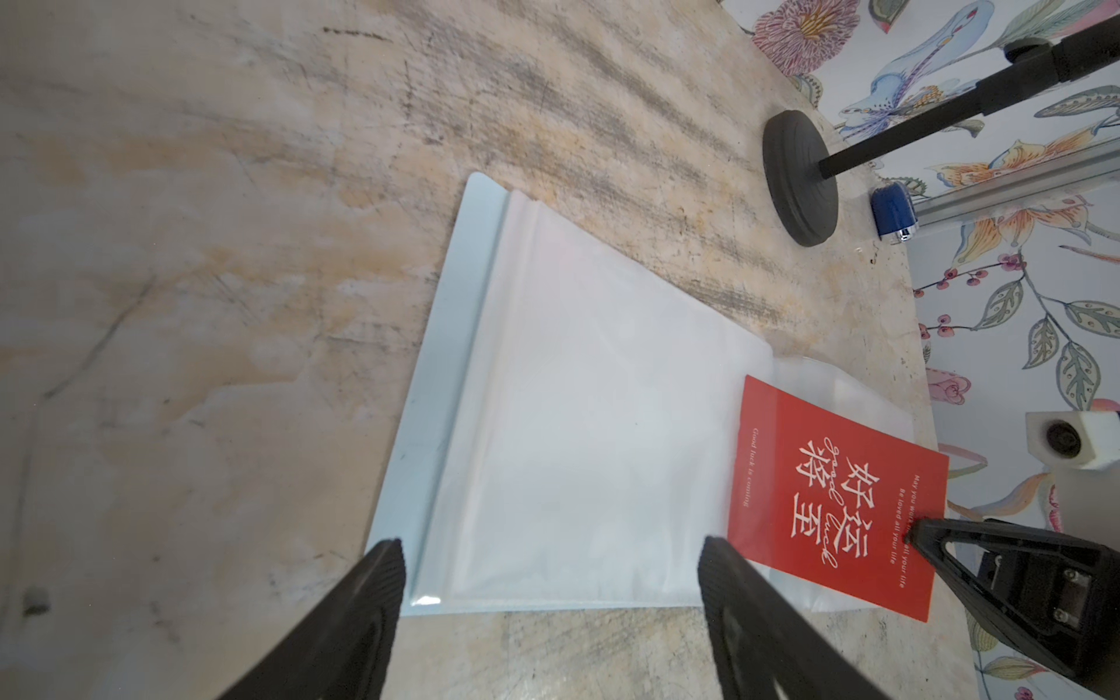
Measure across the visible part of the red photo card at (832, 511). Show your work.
Actual size ≈ 9.3 cm
Edge pixels: (808, 580), (862, 426)
Apparent size = sqrt((862 - 808)^2 + (580 - 426)^2) = 163 px
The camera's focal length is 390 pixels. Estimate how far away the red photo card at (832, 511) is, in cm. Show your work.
Depth = focal length * actual size / apparent size = 390 * 9.3 / 163 = 22.3 cm
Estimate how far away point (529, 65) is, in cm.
18.1
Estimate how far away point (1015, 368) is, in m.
0.54
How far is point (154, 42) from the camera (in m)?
0.10
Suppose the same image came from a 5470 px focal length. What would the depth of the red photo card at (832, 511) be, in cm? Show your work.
Depth = focal length * actual size / apparent size = 5470 * 9.3 / 163 = 312.1 cm
